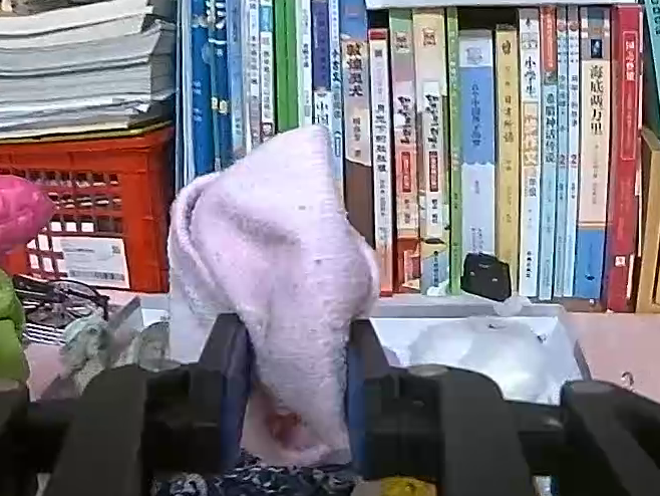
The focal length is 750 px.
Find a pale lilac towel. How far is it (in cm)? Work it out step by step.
Pixel: (264, 244)
Endpoints: (170, 297), (377, 294)
Size in pixels = √((377 - 170)² + (297 - 294)²) = 207 px
True size ≈ 4.0 cm
Distance from the camera = focal length × true size / size in pixels = 750 × 4.0 / 207 = 14.5 cm
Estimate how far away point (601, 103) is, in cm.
53.0
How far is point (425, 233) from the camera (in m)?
0.588
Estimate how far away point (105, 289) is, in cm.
59.8
